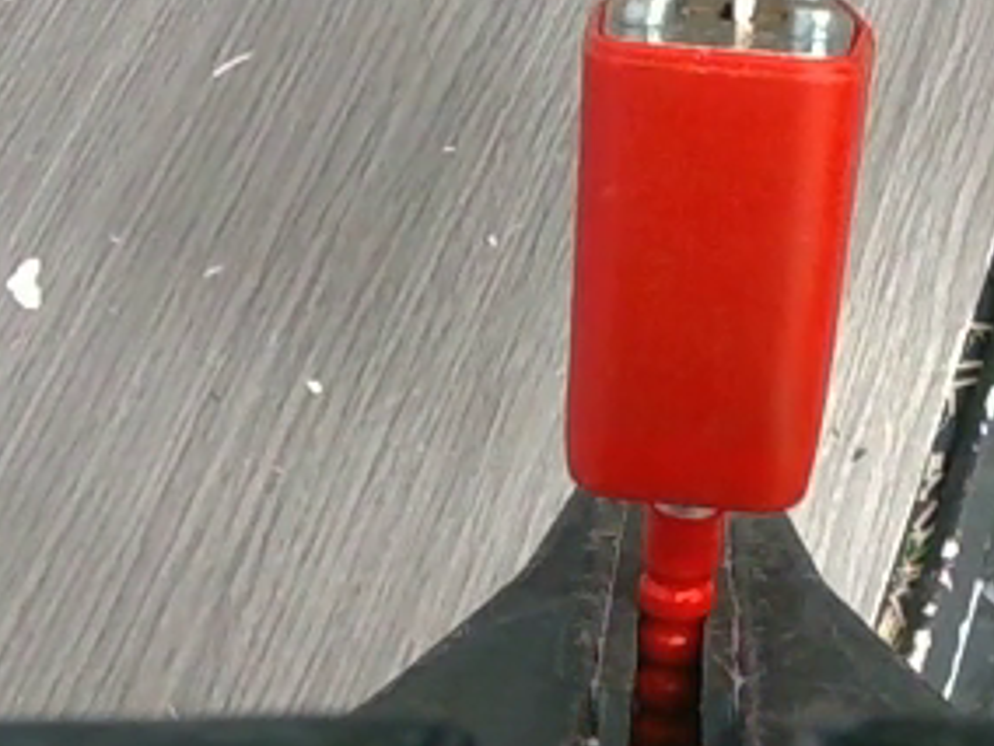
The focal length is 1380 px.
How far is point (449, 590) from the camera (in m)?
0.279
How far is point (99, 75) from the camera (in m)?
0.299
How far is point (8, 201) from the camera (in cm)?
28.8
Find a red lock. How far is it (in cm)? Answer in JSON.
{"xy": [719, 152], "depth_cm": 8.2}
